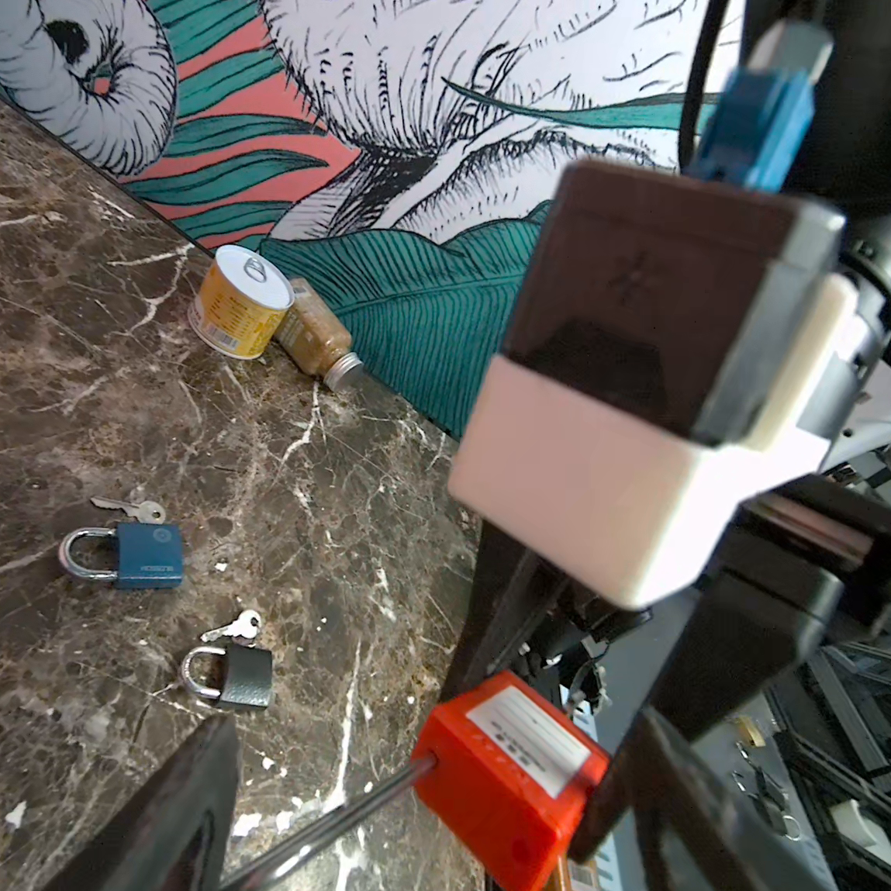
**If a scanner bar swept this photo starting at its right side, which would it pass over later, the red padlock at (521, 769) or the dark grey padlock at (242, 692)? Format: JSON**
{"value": "the dark grey padlock"}

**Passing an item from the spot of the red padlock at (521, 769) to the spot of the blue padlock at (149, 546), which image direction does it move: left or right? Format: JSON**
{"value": "left"}

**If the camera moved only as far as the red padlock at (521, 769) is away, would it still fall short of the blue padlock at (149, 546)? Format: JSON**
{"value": "yes"}

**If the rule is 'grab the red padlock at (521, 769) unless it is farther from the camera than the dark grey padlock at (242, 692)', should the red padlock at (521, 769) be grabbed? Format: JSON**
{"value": "yes"}

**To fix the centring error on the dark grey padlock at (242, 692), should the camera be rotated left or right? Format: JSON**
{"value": "left"}

